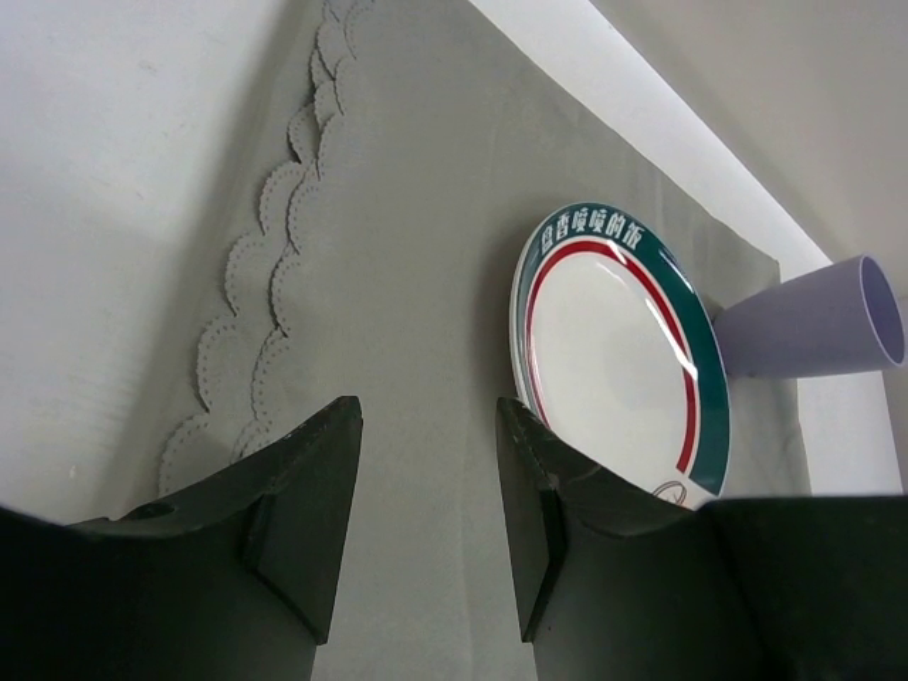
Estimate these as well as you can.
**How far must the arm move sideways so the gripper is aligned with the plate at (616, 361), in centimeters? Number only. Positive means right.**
10.2

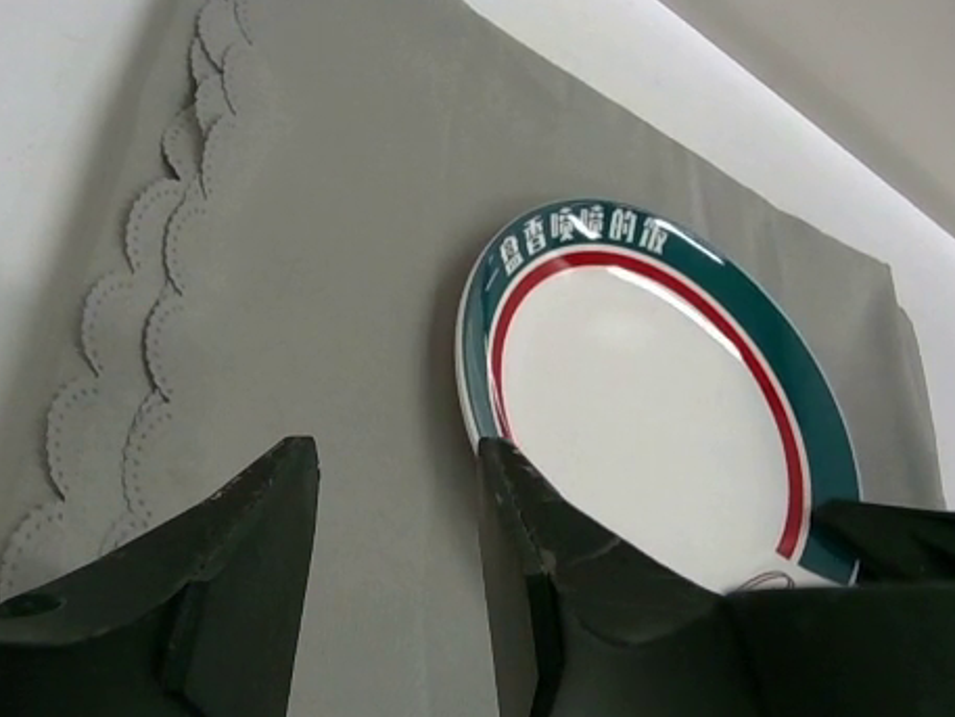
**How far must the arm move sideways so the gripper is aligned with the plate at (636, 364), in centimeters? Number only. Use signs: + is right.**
9.2

